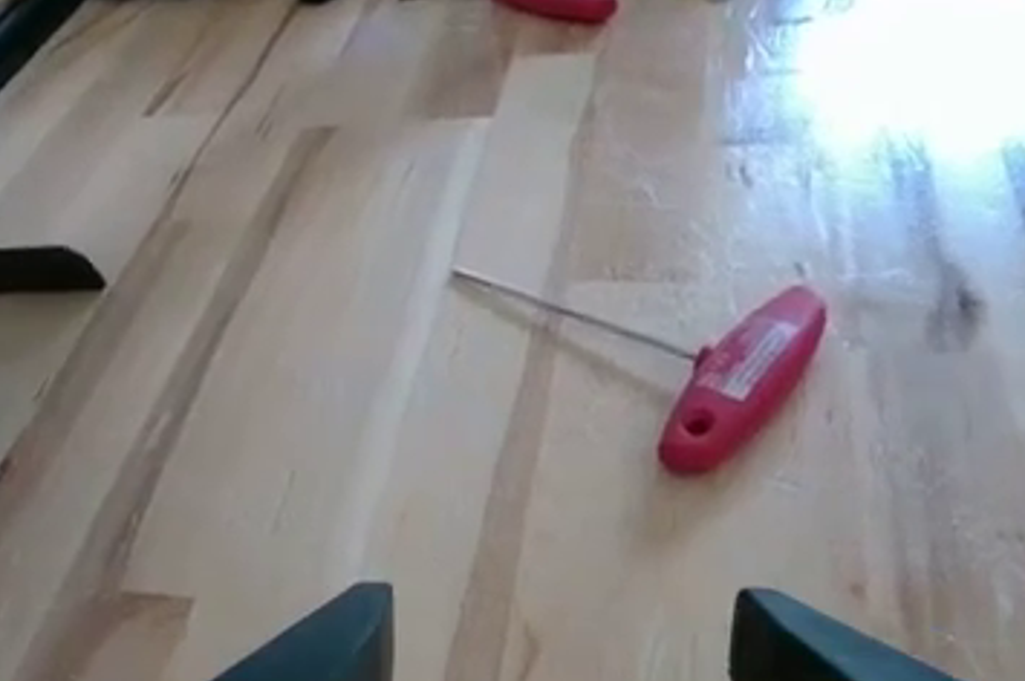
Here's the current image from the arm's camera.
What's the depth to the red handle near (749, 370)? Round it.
I'd estimate 27 centimetres.

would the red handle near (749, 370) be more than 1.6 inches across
No

